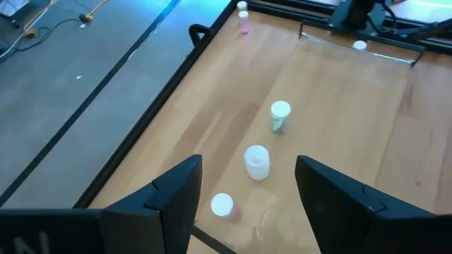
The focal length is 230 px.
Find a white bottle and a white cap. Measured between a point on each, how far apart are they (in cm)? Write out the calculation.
White bottle: at (256, 154), depth ≈ 29.1 cm
White cap: at (222, 204), depth ≈ 27.0 cm
Difference in the image plane ≈ 7.2 cm
Depth difference = 29.1 - 27.0 = 2.1 cm
Total distance = sqrt(difference in the image plane^2 + depth difference^2) = sqrt(7.2^2 + 2.1^2) = 7.5 cm
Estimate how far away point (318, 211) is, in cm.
8.4
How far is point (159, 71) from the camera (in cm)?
186.1
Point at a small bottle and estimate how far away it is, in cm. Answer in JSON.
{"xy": [280, 106], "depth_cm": 31.7}
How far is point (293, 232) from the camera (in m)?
0.30
